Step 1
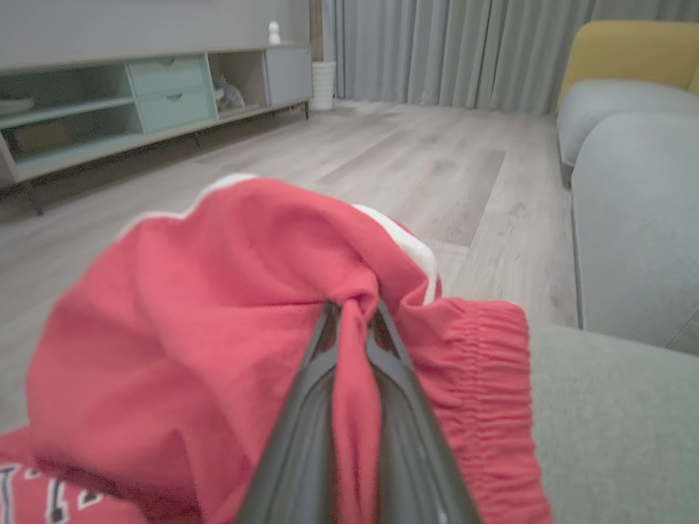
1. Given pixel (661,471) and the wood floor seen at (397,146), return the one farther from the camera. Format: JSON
{"answer": "wood floor seen at (397,146)"}
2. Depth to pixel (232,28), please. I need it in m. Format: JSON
{"answer_m": 2.36}
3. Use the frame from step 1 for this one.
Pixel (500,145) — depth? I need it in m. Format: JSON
{"answer_m": 2.13}
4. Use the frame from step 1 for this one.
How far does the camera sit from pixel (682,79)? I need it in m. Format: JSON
{"answer_m": 1.89}
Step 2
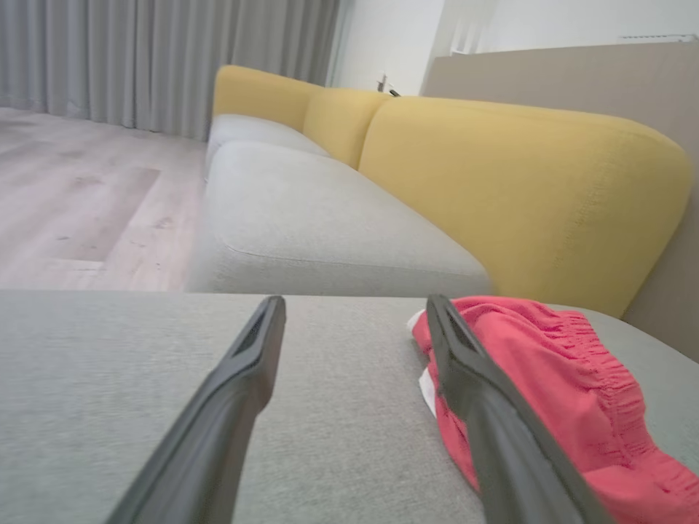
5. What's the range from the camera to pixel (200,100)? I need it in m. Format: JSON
{"answer_m": 3.16}
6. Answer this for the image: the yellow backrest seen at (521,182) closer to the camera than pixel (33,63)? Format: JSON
{"answer": true}
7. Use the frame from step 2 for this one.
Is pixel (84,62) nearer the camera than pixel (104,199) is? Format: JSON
{"answer": false}
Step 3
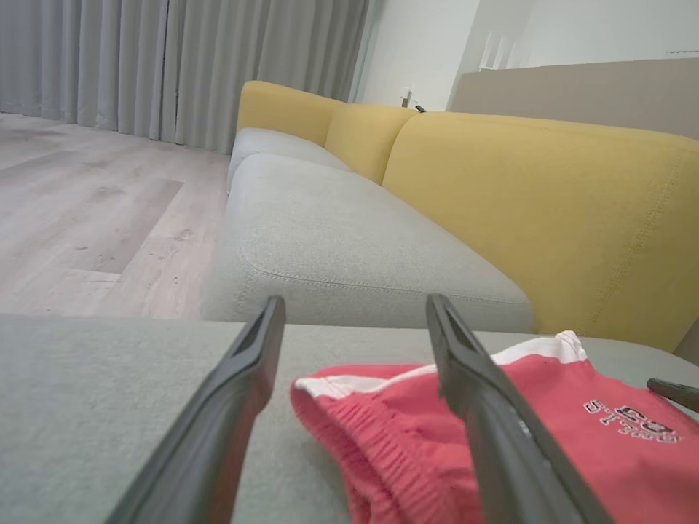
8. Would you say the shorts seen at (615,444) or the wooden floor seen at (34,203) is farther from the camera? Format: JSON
{"answer": "wooden floor"}
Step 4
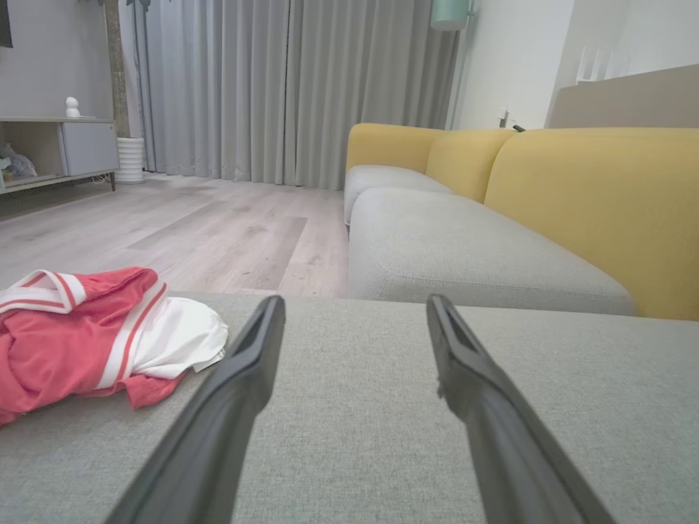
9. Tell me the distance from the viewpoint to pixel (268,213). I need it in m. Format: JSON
{"answer_m": 2.46}
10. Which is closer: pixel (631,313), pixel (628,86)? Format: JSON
{"answer": "pixel (631,313)"}
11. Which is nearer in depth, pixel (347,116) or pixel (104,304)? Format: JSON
{"answer": "pixel (104,304)"}
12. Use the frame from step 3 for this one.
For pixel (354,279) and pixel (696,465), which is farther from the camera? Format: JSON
{"answer": "pixel (354,279)"}
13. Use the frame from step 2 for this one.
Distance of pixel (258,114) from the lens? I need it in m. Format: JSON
{"answer_m": 2.66}
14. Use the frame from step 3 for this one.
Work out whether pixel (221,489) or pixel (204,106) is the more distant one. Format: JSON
{"answer": "pixel (204,106)"}
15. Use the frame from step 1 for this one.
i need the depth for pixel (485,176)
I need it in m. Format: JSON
{"answer_m": 1.64}
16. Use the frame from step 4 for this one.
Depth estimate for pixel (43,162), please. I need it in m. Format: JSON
{"answer_m": 2.12}
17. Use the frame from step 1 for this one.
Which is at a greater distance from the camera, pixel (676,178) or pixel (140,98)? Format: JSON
{"answer": "pixel (140,98)"}
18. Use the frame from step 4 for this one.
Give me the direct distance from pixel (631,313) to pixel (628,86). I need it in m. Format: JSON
{"answer_m": 1.02}
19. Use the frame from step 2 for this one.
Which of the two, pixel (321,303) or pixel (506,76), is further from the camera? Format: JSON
{"answer": "pixel (506,76)"}
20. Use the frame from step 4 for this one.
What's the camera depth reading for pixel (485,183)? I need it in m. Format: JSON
{"answer_m": 1.71}
